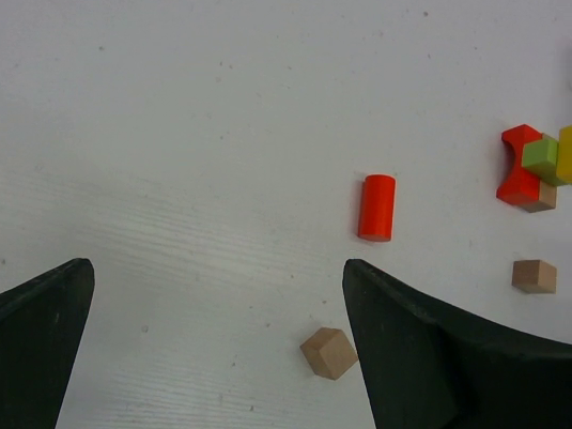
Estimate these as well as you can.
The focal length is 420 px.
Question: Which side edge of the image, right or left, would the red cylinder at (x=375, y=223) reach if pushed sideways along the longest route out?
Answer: Left.

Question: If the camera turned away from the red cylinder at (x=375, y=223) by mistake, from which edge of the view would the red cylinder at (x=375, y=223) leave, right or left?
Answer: Right.

